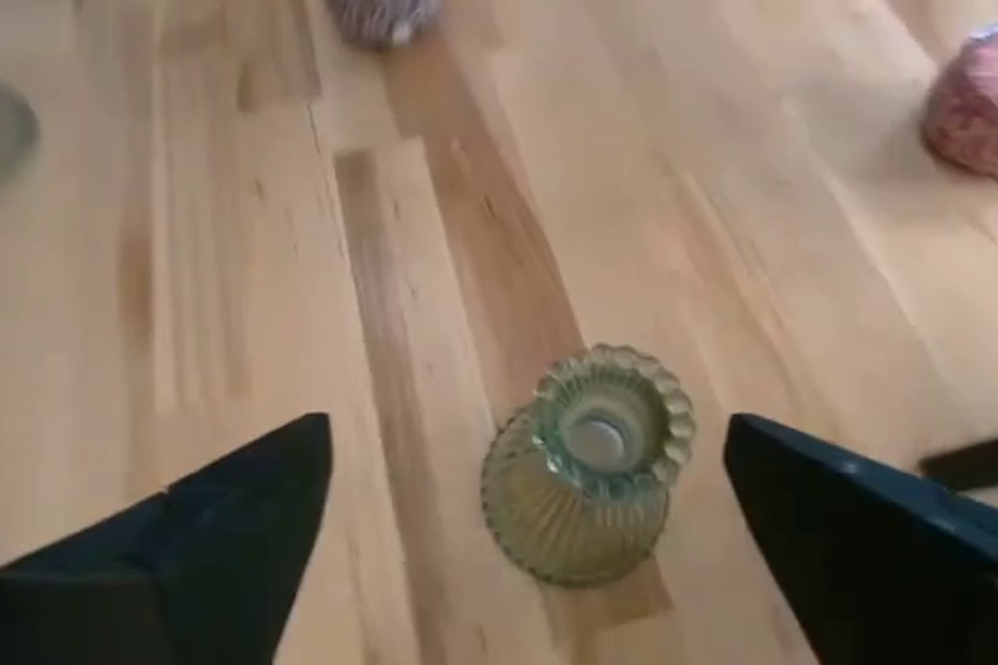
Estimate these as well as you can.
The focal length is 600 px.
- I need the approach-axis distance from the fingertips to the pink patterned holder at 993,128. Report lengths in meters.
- It's 0.165 m.
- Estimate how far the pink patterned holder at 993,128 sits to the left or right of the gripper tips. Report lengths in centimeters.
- 20.0 cm right, approximately.
